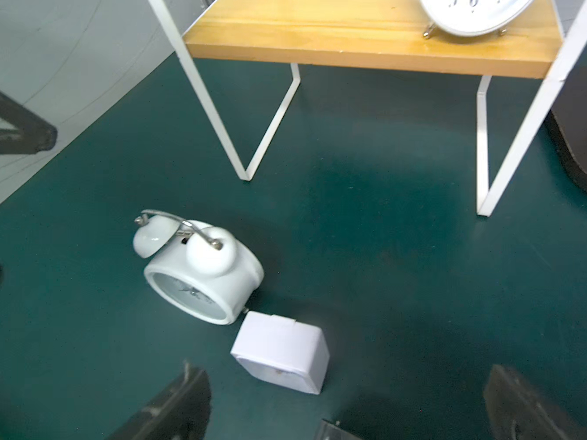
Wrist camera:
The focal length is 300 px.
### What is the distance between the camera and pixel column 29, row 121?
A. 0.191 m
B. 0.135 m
A. 0.191 m

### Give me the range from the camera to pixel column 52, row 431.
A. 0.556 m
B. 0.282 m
B. 0.282 m

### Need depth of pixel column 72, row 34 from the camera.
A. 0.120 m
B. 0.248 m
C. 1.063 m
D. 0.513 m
D. 0.513 m

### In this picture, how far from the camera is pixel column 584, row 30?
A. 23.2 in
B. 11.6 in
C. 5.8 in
C. 5.8 in

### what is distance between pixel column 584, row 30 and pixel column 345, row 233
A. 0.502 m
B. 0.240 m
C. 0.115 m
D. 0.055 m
B. 0.240 m

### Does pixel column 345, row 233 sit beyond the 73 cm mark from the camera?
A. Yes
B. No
B. No

